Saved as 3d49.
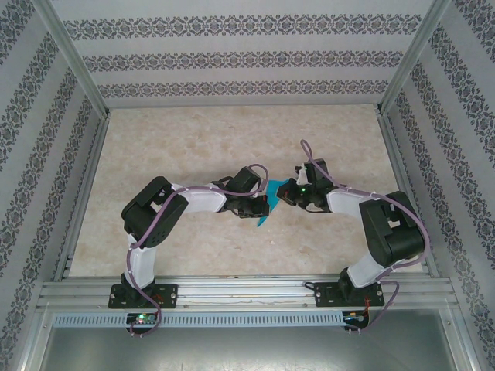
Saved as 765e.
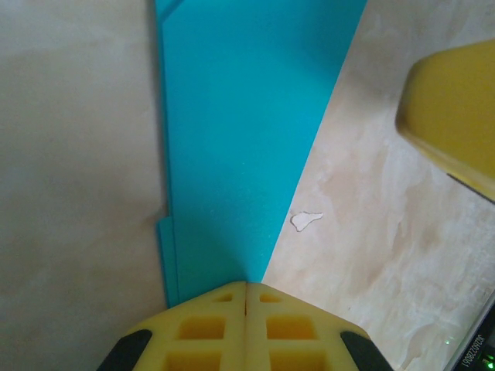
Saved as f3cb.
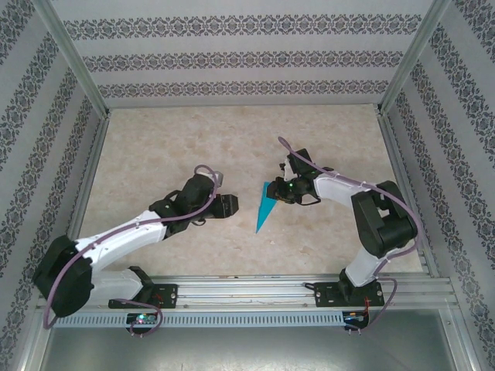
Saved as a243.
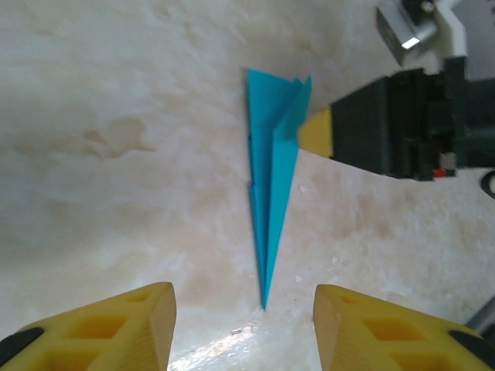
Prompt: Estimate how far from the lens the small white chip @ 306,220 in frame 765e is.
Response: 10.7 centimetres

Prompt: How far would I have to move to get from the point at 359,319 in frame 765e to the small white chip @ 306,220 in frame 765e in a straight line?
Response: 7.3 centimetres

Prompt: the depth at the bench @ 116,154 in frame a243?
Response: 19.7 centimetres

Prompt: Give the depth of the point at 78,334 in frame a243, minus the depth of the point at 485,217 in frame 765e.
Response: -17.6 centimetres

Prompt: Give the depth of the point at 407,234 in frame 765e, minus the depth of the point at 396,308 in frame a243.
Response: 8.6 centimetres

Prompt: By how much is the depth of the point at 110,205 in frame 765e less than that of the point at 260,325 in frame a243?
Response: 16.4 centimetres

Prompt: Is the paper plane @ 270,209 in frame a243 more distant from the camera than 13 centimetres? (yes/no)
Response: yes

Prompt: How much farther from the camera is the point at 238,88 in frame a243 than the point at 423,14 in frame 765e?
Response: 12.9 centimetres

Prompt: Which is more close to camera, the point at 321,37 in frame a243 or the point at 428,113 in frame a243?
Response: the point at 428,113 in frame a243

